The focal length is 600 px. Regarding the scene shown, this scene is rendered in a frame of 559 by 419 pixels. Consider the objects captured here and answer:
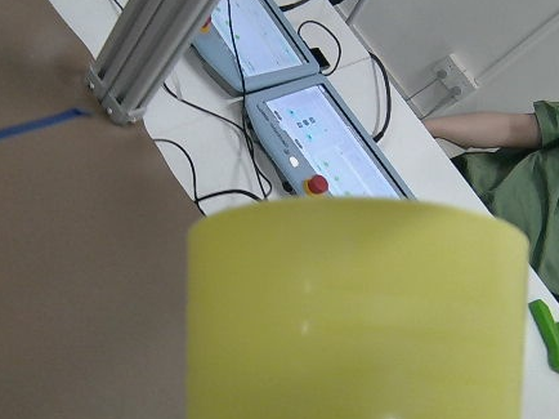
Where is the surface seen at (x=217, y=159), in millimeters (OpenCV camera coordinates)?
(-86, -69, 818)

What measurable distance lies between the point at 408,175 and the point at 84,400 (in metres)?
0.76

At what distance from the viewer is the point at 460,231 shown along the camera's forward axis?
0.11 m

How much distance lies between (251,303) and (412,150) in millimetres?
1065

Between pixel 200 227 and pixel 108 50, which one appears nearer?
pixel 200 227

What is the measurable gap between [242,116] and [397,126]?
0.38 meters

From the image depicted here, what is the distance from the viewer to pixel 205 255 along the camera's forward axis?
0.12 m

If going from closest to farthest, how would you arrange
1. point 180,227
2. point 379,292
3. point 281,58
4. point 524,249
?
point 379,292 → point 524,249 → point 180,227 → point 281,58

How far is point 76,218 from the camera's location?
1.765ft

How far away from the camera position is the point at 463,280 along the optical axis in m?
0.11

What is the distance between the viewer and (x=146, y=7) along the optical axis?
0.54 m

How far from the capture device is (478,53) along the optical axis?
229.6cm

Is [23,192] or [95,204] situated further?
[95,204]

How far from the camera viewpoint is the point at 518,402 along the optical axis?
0.402ft

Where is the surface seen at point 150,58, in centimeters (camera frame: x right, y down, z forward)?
(-12.5, -14.5, 57.6)

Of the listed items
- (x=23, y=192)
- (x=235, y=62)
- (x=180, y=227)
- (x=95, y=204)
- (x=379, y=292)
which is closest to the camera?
(x=379, y=292)

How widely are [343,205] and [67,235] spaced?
46.2 cm

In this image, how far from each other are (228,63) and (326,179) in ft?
0.73

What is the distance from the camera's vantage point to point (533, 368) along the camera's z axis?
105.6cm

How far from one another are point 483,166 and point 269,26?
746mm

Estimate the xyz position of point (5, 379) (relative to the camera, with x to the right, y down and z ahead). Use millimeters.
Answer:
(-205, 128, 445)

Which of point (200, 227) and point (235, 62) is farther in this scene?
point (235, 62)

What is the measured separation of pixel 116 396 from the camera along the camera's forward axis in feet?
1.60
